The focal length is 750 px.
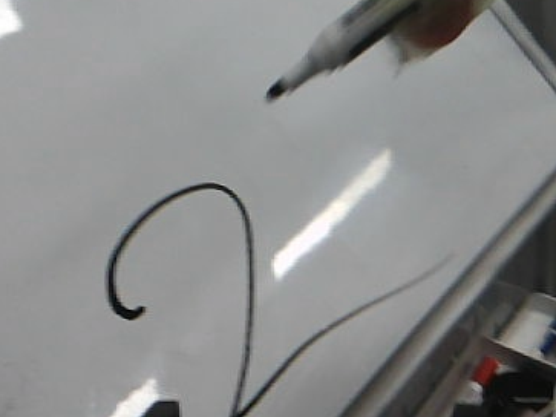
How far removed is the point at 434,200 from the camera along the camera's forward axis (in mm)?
508

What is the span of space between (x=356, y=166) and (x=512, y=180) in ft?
0.48

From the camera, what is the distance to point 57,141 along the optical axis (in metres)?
0.39

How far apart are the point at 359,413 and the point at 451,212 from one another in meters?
0.16

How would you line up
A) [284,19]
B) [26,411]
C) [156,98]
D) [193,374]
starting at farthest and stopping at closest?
[284,19], [156,98], [193,374], [26,411]

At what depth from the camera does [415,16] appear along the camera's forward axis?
249 mm

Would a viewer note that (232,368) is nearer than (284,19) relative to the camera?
Yes

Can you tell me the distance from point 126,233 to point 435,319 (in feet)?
0.67

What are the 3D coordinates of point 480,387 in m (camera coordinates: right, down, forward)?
(0.169, 0.149, 0.620)

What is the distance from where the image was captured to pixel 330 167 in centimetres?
47.2

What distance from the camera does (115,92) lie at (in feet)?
1.37

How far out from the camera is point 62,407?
345 mm

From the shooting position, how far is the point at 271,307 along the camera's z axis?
41.9 cm

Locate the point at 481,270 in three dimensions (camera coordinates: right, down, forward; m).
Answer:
(0.139, 0.042, 0.508)

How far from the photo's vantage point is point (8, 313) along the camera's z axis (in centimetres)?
35.0

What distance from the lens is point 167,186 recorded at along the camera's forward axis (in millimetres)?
412

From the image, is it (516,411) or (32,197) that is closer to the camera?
(32,197)

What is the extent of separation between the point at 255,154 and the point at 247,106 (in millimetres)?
31

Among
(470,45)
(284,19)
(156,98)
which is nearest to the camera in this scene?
(156,98)

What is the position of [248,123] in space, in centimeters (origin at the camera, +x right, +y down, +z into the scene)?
(-1.7, -5.1, 45.4)

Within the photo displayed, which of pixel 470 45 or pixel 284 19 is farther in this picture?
pixel 470 45

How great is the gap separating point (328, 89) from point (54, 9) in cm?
17.3

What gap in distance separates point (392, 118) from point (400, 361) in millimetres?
166
